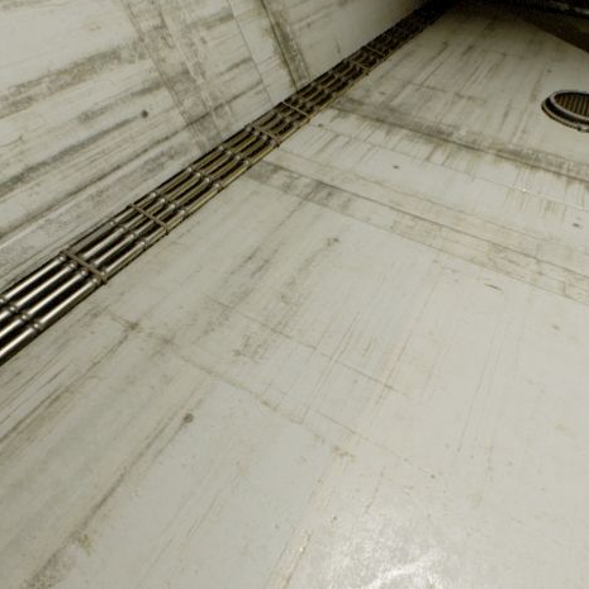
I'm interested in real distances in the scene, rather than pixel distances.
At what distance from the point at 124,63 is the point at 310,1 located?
2.67 m

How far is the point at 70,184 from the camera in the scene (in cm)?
244

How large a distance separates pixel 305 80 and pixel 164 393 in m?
3.78

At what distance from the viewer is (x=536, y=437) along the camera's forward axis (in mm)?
1904

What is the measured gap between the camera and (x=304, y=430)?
1.79m

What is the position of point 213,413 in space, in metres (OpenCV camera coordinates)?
(-0.38, 0.55, 1.79)

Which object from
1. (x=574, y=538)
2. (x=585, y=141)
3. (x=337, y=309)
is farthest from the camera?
(x=585, y=141)

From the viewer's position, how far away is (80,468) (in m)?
1.54

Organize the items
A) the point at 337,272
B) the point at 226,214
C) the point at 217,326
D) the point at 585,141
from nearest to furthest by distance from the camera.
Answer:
the point at 217,326 → the point at 337,272 → the point at 226,214 → the point at 585,141

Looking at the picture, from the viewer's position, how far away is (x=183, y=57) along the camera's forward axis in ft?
10.5

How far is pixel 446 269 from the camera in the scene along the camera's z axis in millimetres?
2683

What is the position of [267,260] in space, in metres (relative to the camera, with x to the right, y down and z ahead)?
(-0.18, -0.20, 2.57)

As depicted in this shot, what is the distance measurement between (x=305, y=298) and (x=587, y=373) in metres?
1.51

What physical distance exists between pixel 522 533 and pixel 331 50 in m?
4.91

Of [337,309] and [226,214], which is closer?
[337,309]

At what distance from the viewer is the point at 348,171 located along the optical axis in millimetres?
3413

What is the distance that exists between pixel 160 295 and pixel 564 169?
3534 millimetres

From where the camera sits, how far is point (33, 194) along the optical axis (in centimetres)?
226

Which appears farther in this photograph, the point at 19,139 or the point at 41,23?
the point at 41,23

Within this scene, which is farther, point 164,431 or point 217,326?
point 217,326

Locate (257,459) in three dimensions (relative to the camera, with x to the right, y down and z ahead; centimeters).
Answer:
(-16, 71, 167)

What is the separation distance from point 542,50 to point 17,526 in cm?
758

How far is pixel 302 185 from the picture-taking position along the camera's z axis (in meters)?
3.21
